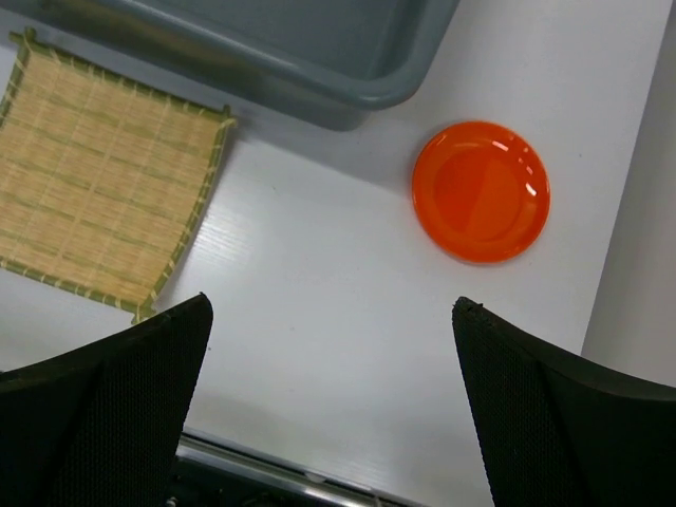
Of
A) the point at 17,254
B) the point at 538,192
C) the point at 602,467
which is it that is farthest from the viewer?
the point at 538,192

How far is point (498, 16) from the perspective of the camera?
473mm

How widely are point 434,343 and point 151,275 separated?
0.284 metres

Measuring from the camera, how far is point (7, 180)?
1.264 ft

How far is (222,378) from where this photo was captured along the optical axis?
0.395 m

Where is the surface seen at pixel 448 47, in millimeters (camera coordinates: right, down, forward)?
(113, -228, 460)

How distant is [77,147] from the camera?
39.7 centimetres

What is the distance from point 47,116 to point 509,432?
0.474 metres

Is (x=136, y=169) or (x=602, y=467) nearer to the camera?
(x=602, y=467)

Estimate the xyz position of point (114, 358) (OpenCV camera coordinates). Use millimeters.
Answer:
(-50, 23, 88)

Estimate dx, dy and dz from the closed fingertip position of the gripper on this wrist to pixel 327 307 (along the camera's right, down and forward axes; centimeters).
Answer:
(-1.3, 3.8, 26.4)

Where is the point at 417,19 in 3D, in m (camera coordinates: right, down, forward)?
(0.054, -0.178, 0.316)

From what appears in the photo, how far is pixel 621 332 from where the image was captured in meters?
0.430

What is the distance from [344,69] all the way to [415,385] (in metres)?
0.333

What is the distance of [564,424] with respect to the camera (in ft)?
0.236

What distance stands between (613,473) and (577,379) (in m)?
0.017

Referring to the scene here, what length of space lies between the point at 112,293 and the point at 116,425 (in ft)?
1.101

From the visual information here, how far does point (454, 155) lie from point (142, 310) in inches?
13.58

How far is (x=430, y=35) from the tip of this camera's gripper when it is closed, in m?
0.241

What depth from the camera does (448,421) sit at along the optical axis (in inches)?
16.38

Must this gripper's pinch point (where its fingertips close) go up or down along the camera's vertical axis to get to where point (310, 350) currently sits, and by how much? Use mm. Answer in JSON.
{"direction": "down", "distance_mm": 79}

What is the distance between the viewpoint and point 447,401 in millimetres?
418

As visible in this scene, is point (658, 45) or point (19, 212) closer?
point (19, 212)

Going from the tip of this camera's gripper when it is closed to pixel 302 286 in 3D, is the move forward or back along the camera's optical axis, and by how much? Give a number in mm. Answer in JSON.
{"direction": "forward", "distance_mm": 263}

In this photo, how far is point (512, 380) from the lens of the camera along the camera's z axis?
0.311ft

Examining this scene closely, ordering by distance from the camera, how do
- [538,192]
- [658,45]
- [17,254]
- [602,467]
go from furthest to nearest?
[658,45] → [538,192] → [17,254] → [602,467]

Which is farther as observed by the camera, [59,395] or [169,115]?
[169,115]
